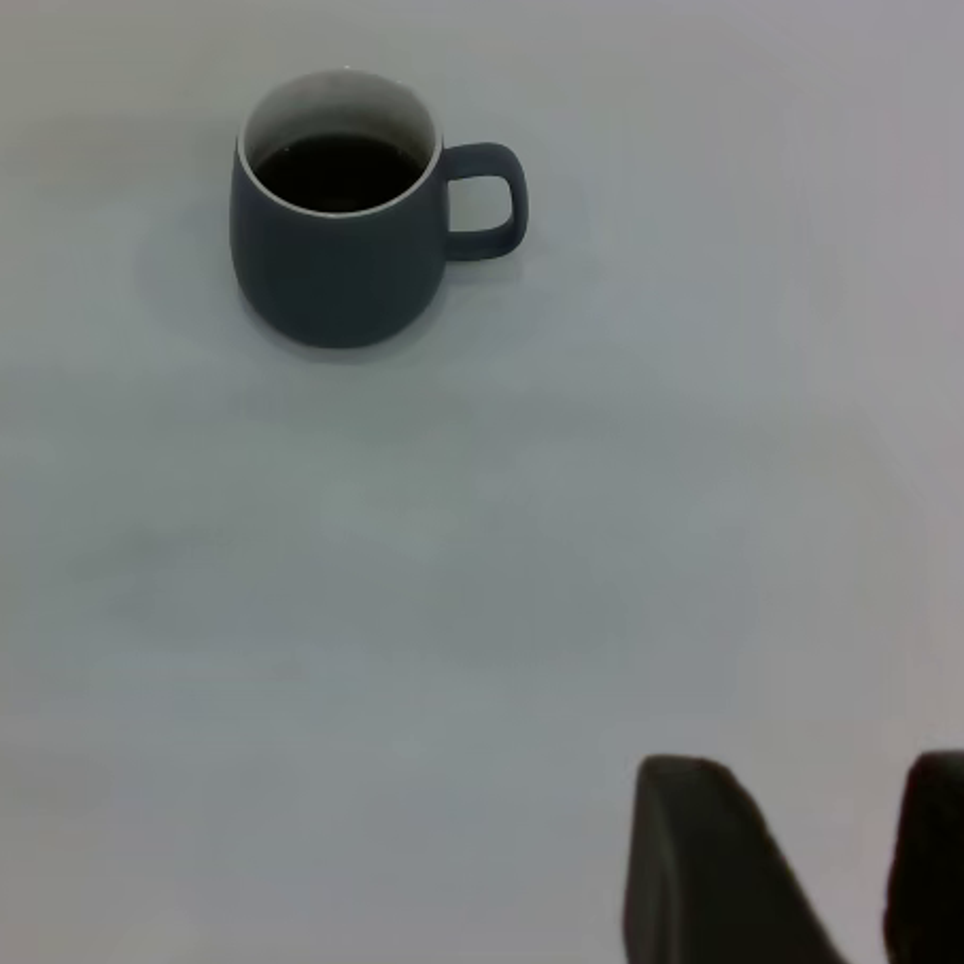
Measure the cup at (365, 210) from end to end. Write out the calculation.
Physical span ~ 11.2 cm
Edges: (291, 337), (426, 109)
Span in the image = sqrt((426 - 291)**2 + (337 - 109)**2) = 265 px
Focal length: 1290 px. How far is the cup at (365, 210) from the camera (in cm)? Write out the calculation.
Distance = focal length * physical span / span in the image = 1290 * 11.2 / 265 = 54.5 cm
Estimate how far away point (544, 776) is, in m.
0.48
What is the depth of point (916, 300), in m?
0.59
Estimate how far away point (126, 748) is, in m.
0.48
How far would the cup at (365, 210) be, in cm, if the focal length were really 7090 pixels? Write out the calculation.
Distance = focal length * physical span / span in the image = 7090 * 11.2 / 265 = 299.7 cm
